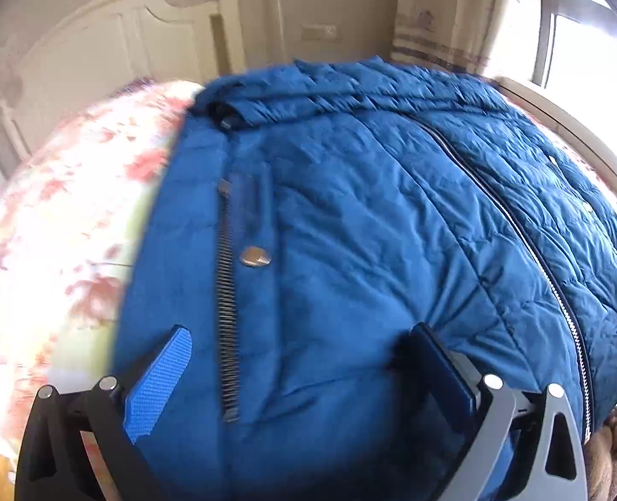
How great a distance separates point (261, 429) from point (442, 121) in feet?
1.017

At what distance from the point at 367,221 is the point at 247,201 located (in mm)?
77

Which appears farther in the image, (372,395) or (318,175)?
(318,175)

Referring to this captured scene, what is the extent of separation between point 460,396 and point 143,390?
0.328 ft

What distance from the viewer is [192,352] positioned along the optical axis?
101mm

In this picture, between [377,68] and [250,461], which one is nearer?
[250,461]

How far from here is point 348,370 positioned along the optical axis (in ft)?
0.308

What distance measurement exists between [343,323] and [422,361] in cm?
3.7

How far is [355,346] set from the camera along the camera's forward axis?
10.0cm

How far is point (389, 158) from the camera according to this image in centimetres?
18.5

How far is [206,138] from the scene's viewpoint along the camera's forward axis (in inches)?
8.95

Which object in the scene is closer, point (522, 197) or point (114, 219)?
point (522, 197)

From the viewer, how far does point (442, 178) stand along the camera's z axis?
170mm

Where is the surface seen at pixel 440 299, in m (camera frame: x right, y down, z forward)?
(0.062, 0.023, 0.110)

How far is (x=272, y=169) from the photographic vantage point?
0.184 metres

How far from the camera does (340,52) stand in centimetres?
95.4

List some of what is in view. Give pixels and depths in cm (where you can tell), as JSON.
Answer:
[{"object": "pocket zip", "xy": [226, 314], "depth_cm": 11.5}, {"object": "bright window", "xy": [588, 28]}, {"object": "metal snap", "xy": [255, 257], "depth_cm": 13.5}, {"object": "floral bedspread", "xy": [53, 237]}, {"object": "curtain", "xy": [442, 19]}]

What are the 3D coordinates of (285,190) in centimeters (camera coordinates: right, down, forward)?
(-1.5, -3.9, 16.7)
